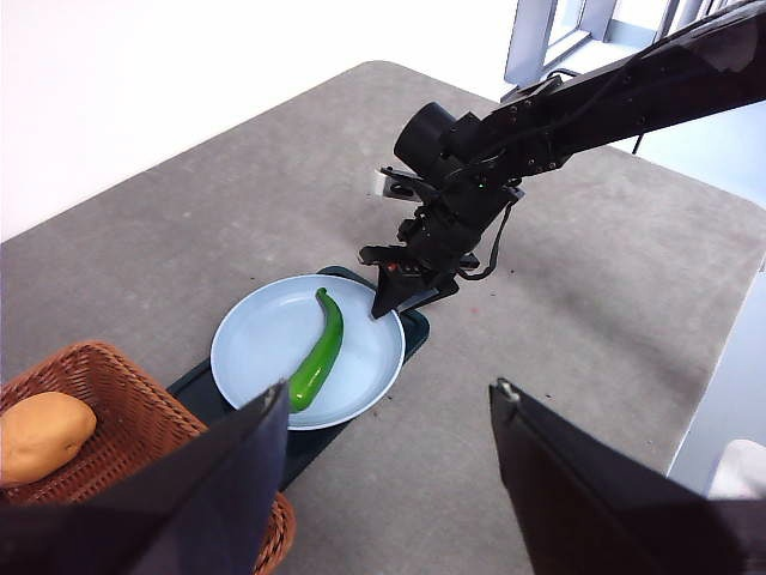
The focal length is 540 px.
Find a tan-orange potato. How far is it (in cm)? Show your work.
Location: (42, 433)
Edges: (48, 392), (48, 474)
Apparent span = 474 - 392 = 82 px
Real span ≈ 6.8 cm
Depth = focal length * real span / apparent span = 540 * 6.8 / 82 = 44.8 cm
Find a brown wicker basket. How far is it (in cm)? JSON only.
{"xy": [121, 407], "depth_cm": 51.1}
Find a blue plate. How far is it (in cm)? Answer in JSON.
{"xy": [259, 349], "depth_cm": 59.2}
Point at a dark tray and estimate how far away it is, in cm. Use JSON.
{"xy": [412, 331], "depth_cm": 62.0}
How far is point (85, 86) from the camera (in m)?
0.690
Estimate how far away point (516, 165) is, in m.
0.456
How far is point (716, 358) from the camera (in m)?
0.616
